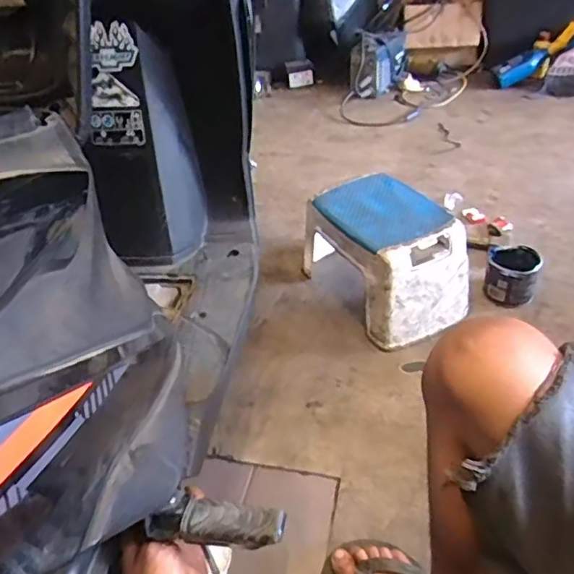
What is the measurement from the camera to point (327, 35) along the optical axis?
268.4 centimetres

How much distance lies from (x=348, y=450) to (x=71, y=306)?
67.4cm

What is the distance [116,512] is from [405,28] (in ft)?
8.580

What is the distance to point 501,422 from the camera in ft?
1.348

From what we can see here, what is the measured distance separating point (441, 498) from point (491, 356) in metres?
0.161

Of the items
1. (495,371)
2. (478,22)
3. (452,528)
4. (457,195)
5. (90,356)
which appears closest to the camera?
(90,356)

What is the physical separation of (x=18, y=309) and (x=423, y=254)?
2.683 ft

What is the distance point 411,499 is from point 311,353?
0.351 m

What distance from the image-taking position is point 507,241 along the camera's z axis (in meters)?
1.349

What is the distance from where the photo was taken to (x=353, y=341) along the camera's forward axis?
1.122 metres

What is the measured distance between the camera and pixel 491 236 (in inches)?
53.62

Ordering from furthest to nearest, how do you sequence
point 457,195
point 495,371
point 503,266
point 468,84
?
point 468,84, point 457,195, point 503,266, point 495,371

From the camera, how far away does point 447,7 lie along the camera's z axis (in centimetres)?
250.0

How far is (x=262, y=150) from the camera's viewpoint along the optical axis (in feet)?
6.310

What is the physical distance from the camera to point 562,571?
39.7cm

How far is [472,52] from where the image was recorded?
8.270ft

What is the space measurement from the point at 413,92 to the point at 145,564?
2256mm

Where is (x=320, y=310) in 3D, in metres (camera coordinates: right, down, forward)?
(0.074, 0.052, 1.232)

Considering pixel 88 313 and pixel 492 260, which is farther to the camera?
pixel 492 260

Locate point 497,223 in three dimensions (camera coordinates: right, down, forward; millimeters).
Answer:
(518, -156, 1375)

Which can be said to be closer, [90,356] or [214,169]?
[90,356]

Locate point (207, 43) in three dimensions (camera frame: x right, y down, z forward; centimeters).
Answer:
(-11.1, -34.0, 77.9)

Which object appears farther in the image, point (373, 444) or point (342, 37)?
point (342, 37)
